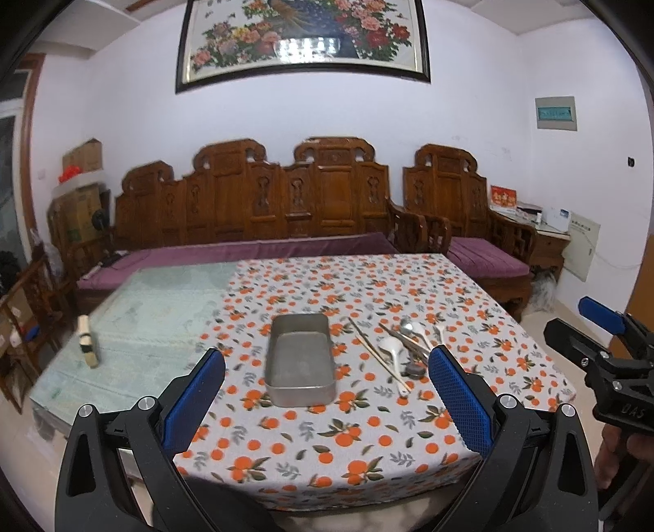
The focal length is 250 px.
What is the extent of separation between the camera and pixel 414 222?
1147 millimetres

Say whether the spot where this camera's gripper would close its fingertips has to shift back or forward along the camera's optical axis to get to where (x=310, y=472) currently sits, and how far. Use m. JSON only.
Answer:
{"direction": "forward", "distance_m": 0.149}

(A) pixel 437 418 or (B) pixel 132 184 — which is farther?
(B) pixel 132 184

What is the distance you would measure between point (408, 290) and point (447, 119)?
4.885 ft

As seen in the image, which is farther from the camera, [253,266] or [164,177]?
[164,177]

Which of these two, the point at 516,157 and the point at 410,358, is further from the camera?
the point at 516,157

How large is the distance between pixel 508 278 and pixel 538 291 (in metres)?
0.65

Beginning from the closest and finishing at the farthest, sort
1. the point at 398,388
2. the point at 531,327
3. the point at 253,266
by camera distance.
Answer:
the point at 398,388, the point at 253,266, the point at 531,327

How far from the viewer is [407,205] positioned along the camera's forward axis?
5.216ft

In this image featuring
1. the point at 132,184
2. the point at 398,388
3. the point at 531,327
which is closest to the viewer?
the point at 398,388

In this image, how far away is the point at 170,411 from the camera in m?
0.07

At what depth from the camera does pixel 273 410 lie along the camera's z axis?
0.38 m

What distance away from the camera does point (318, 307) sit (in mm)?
670

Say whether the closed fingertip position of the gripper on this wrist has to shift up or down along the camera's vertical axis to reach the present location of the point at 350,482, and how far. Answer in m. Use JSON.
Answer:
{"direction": "down", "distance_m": 0.252}

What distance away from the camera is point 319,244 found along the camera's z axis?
56.91 inches

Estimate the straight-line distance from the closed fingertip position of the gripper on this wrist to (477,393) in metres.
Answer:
0.08

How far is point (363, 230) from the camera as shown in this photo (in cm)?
159.6

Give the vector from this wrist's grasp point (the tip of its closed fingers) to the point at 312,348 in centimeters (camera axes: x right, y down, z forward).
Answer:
(-3.0, 11.4, 39.2)

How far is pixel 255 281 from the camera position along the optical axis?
2.641ft

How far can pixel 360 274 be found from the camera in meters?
0.84

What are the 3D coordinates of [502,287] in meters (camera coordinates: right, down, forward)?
(0.980, 0.050, 1.147)

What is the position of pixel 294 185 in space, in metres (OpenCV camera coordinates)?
(-0.207, -0.595, 1.522)

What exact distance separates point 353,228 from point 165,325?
126.5cm

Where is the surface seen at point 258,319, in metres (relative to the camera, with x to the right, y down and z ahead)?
(-0.173, 0.106, 0.622)

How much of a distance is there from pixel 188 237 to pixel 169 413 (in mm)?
1767

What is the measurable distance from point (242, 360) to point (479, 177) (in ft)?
6.31

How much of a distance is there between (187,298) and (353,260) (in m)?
0.61
